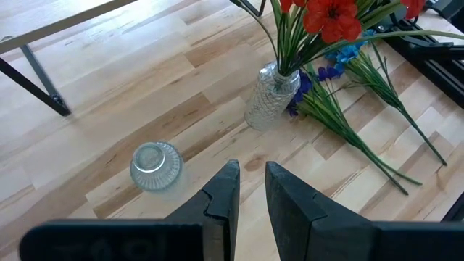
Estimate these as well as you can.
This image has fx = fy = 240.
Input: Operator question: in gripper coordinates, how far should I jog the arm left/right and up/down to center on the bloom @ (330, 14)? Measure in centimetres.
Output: It's 5.9 cm to the right and 7.7 cm up.
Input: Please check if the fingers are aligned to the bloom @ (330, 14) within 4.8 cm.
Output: No
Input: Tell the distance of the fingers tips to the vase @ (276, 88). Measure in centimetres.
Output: My estimate: 19.8 cm.
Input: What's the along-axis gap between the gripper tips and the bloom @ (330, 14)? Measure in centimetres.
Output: Looks like 8.7 cm.
